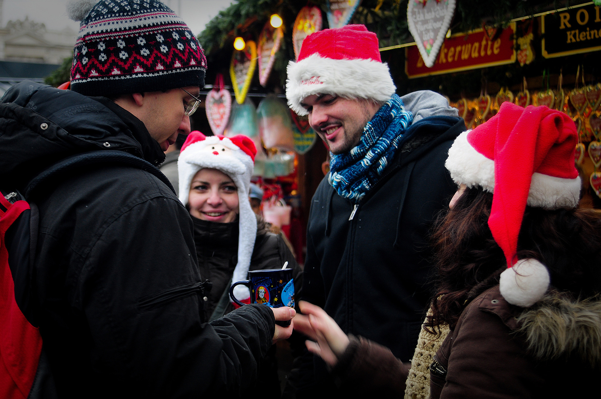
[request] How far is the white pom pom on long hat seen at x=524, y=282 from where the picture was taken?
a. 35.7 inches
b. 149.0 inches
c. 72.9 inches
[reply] a
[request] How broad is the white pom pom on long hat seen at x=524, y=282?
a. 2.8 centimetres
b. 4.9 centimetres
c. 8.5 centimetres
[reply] c
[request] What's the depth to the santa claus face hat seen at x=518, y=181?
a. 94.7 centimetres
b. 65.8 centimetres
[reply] a
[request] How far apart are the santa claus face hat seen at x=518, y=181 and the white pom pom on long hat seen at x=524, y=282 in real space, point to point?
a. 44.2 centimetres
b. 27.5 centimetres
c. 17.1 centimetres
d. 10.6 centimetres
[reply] c
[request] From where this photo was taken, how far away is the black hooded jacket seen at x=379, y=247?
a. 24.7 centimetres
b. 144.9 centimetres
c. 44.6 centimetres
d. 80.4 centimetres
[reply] b
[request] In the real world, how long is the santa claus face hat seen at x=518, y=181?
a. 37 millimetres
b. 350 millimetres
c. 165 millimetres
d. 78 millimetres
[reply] b
